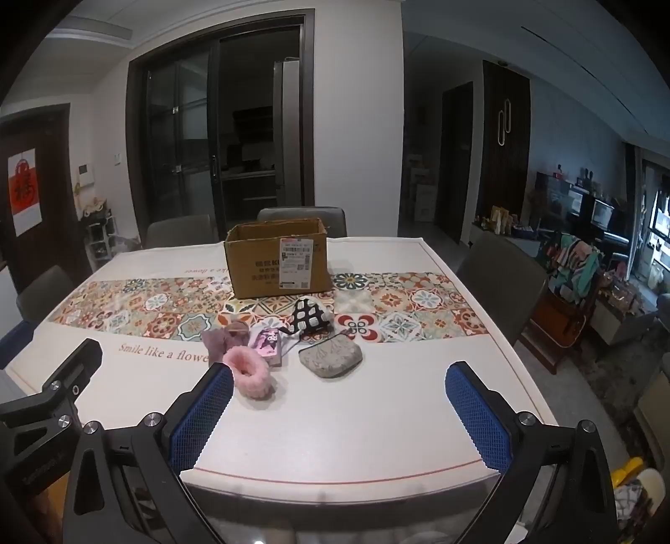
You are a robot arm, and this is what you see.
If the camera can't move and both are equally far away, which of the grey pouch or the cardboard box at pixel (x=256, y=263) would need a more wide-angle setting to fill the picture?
the cardboard box
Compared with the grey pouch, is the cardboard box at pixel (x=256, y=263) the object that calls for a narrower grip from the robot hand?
no
